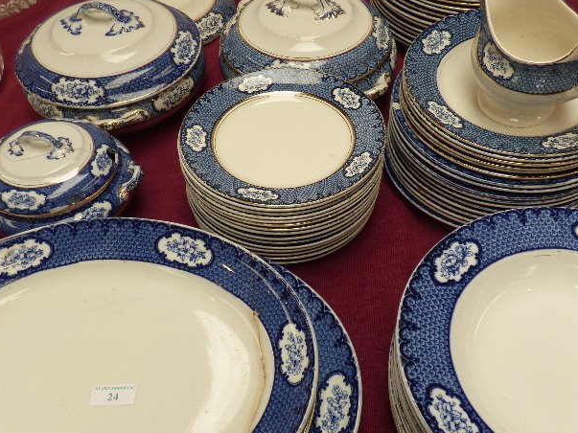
> Distance from camera: which is greater, the lidded tureen at column 111, row 62 or the large oval serving platter at column 80, row 395?
(A) the large oval serving platter
(B) the lidded tureen
B
